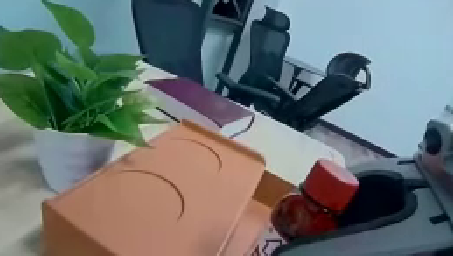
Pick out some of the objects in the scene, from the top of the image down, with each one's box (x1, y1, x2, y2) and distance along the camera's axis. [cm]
1. black office chair: [217, 7, 290, 112], 236.6 cm
2. dark red book: [145, 77, 254, 137], 55.1 cm

